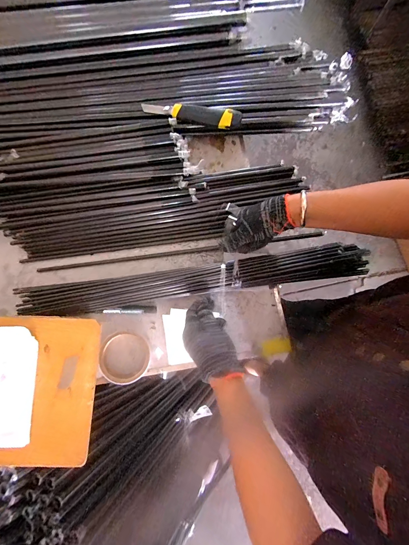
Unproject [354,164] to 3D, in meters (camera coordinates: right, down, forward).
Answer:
(0.833, -0.603, 1.389)

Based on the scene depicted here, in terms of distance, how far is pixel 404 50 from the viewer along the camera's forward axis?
1324mm

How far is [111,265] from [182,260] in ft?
0.467

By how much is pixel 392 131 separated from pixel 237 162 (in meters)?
1.308

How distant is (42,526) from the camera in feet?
1.553

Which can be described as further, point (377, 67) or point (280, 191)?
point (377, 67)

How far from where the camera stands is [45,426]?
0.340m

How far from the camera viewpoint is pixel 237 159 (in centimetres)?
55.8

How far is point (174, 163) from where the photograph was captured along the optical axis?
1.565ft

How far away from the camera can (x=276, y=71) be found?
1.800 feet

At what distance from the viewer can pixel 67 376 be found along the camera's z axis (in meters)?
0.352

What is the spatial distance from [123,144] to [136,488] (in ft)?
2.654

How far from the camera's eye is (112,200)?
0.495 meters

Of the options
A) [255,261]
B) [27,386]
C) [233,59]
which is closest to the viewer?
[27,386]

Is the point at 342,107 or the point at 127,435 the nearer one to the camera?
the point at 342,107

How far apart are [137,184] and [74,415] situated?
39.9cm

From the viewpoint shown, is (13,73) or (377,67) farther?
(377,67)

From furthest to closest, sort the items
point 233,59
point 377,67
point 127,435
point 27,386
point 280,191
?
point 377,67
point 127,435
point 233,59
point 280,191
point 27,386

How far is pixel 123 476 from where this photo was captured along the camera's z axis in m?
0.630

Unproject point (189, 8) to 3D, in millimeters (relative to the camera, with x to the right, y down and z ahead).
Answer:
(-33, -587, 554)

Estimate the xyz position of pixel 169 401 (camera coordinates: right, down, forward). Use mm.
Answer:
(-120, 443, 857)

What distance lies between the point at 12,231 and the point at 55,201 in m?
0.104

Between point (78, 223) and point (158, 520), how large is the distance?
72.3cm
